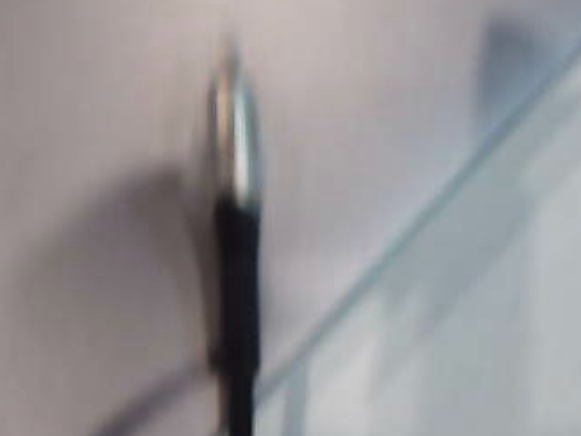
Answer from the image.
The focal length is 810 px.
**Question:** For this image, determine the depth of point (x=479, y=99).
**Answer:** The photo places point (x=479, y=99) at a depth of 13.5 cm.

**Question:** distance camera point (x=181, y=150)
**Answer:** Point (x=181, y=150) lies at roughly 12.4 cm from the camera.

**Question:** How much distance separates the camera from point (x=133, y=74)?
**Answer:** In this image, the depth of point (x=133, y=74) is roughly 12.6 cm.

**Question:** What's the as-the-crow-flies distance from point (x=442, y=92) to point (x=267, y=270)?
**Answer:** The 3D distance between point (x=442, y=92) and point (x=267, y=270) comes to 4.2 cm.

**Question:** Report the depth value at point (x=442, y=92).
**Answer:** Point (x=442, y=92) appears at a camera distance of 13.4 cm.

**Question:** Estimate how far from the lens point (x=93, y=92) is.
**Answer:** The range from the camera to point (x=93, y=92) is 12.5 cm.

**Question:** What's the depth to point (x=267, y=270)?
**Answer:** Relative to the camera, point (x=267, y=270) sits at a depth of 12.2 cm.

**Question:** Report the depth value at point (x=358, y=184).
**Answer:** From the lens, point (x=358, y=184) is about 12.8 cm away.

